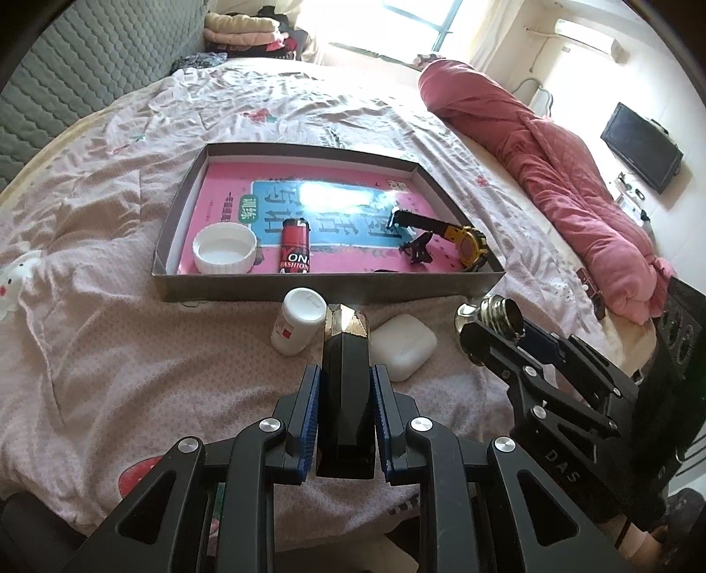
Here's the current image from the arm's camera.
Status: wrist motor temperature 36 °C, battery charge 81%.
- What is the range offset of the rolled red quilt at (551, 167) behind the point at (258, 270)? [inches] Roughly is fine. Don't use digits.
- Seventeen inches.
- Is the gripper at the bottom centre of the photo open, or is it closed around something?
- Closed around a black object.
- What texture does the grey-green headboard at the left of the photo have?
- A quilted, padded texture.
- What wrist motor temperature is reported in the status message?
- 36 °C.
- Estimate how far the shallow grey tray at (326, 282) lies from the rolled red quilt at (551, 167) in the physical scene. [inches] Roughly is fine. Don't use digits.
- Thirty-six inches.
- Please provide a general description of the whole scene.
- The photo shows a bedroom in which a shallow tray with a pink and blue base rests on a bed, holding several small items. Robotic grippers extend into view from the bottom and the right, and other small objects lie on the sheet in front of the tray. A pink quilt, a wall-mounted screen and a bright window are visible in the background.
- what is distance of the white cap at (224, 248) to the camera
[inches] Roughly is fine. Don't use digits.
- Seven inches.
